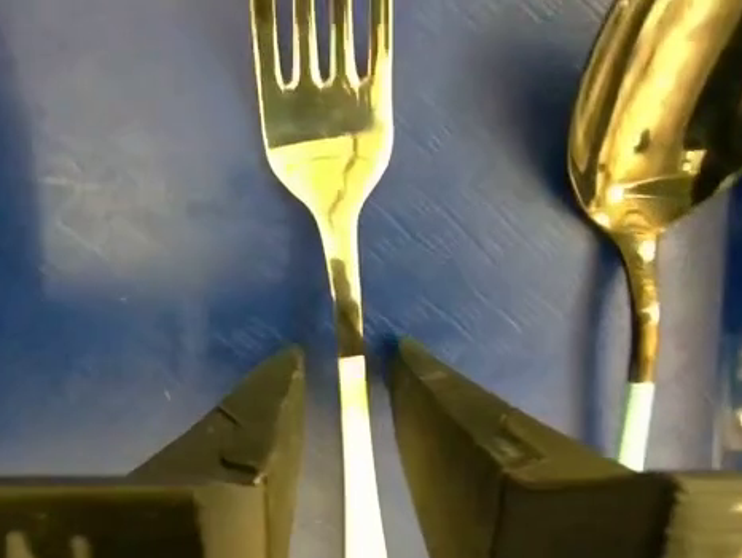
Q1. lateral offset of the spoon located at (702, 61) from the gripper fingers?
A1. 5.6 cm right

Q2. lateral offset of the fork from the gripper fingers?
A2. 0.7 cm left

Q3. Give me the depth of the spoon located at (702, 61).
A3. 8.7 cm

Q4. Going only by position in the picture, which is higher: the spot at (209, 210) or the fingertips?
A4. the spot at (209, 210)

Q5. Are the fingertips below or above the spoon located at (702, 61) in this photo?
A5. below

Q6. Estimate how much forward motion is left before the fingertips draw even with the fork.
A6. 1.0 cm

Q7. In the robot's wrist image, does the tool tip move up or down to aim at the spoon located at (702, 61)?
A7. up

